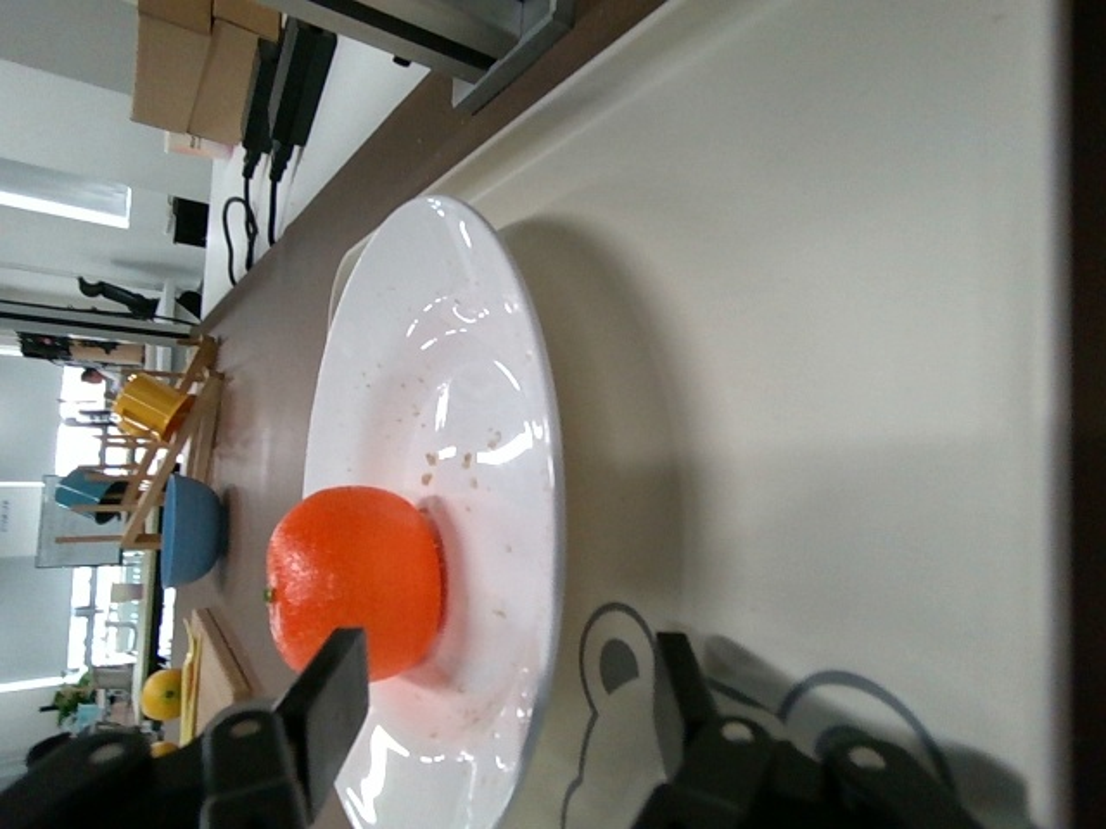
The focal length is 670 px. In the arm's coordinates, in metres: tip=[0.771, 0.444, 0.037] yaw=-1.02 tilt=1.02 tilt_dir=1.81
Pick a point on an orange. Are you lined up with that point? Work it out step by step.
Orange: at (355, 560)
Going straight down, the gripper lands at: (618, 645)
Error right in the picture ≈ -0.094 m
Error up in the picture ≈ 0.020 m
Picture right, in the arm's axes = (cos(yaw), sin(yaw)) = (cos(-1.02), sin(-1.02)) = (0.523, -0.852)
Picture up, in the arm's axes = (-sin(yaw), cos(yaw)) = (0.852, 0.523)
Move = error right * picture right + error up * picture up = -0.094 * (0.523, -0.852) + 0.020 * (0.852, 0.523) = (-0.032, 0.091) m
Goal = tip + move = (0.771, 0.444) + (-0.032, 0.091) = (0.739, 0.535) m
Distance to move = sqrt((-0.032)^2 + 0.091^2) = 0.096 m
Lined up (within 0.02 m)? 0.096 >= 0.02, so no
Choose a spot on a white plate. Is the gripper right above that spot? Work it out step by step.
White plate: at (436, 405)
Going straight down, the gripper lands at: (618, 645)
Error right in the picture ≈ -0.108 m
Error up in the picture ≈ 0.082 m
Picture right, in the arm's axes = (cos(yaw), sin(yaw)) = (cos(-1.02), sin(-1.02)) = (0.523, -0.852)
Picture up, in the arm's axes = (-sin(yaw), cos(yaw)) = (0.852, 0.523)
Move = error right * picture right + error up * picture up = -0.108 * (0.523, -0.852) + 0.082 * (0.852, 0.523) = (0.013, 0.135) m
Goal = tip + move = (0.771, 0.444) + (0.013, 0.135) = (0.784, 0.579) m
Distance to move = sqrt(0.013^2 + 0.135^2) = 0.136 m
Lined up (within 0.02 m)? 0.136 >= 0.02, so no
